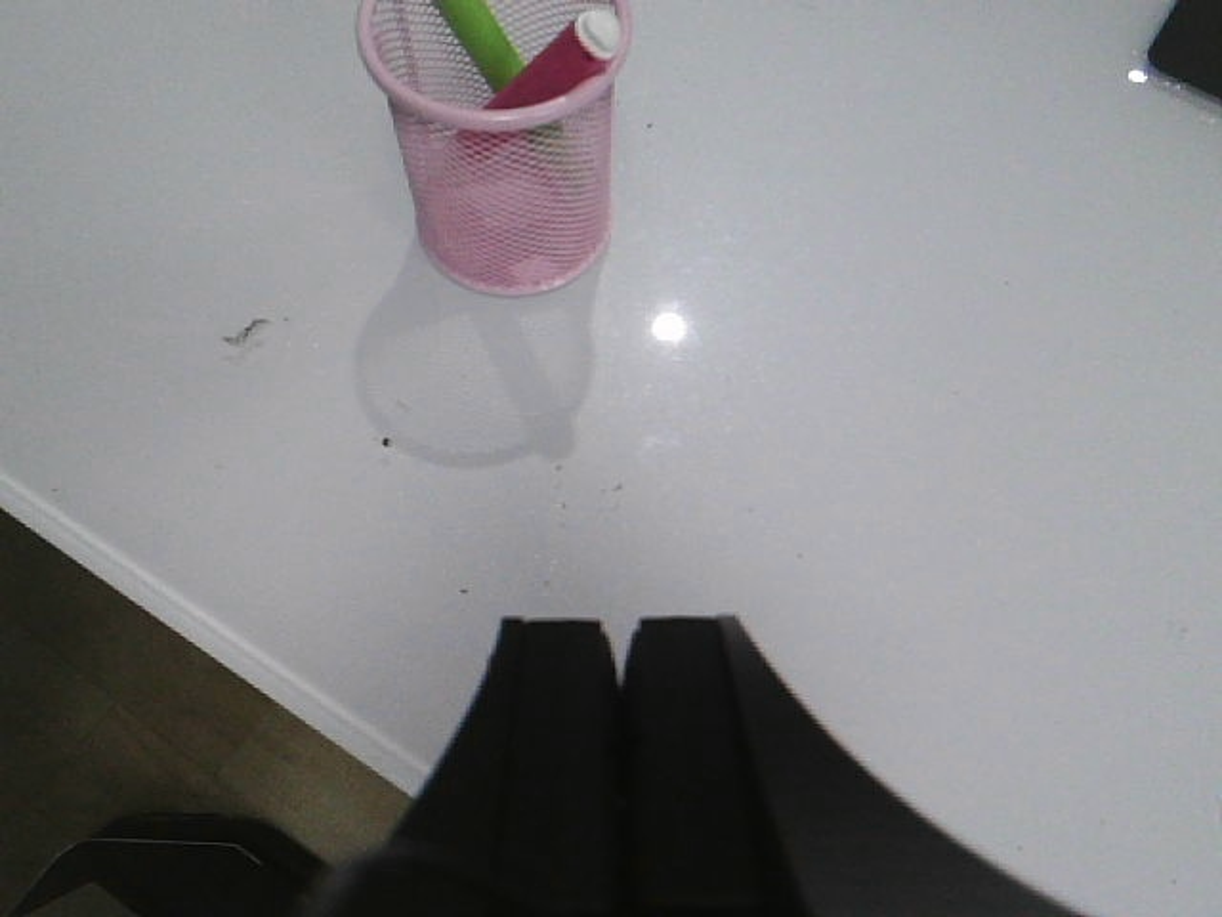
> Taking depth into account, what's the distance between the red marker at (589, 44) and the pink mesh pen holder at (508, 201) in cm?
around 6.2 cm
